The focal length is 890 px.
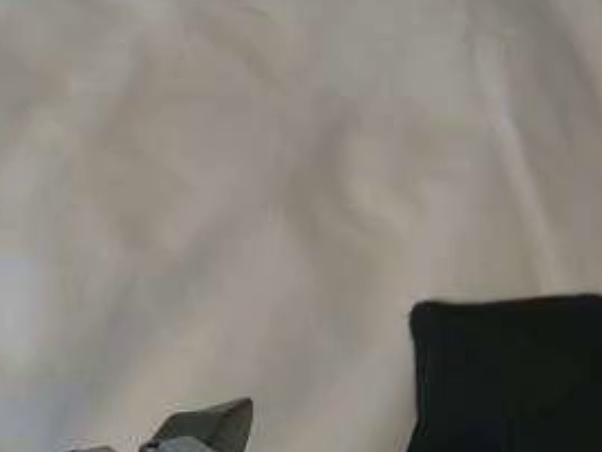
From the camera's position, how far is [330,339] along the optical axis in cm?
29.1

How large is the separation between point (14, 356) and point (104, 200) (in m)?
0.082

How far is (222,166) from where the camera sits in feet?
1.200

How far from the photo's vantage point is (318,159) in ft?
1.274

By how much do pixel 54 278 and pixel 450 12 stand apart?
359mm

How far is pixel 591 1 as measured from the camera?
2.189 feet

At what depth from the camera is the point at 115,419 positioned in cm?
25.2

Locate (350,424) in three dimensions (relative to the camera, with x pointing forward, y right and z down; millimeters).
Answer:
(262, 15, 58)

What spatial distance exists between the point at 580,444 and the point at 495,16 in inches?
14.95

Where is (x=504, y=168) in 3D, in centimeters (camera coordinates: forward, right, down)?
(40.5, 9.5, -2.7)

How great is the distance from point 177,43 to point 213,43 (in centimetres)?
2.0

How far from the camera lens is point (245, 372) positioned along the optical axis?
0.895 feet

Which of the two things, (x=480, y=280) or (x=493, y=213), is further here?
(x=493, y=213)

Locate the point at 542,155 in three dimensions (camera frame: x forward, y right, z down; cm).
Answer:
(42.5, 11.9, -3.5)

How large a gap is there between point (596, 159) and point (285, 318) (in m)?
0.220

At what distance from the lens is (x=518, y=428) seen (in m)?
0.257

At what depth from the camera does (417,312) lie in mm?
305

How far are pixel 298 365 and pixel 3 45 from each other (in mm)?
234

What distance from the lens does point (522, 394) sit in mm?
268
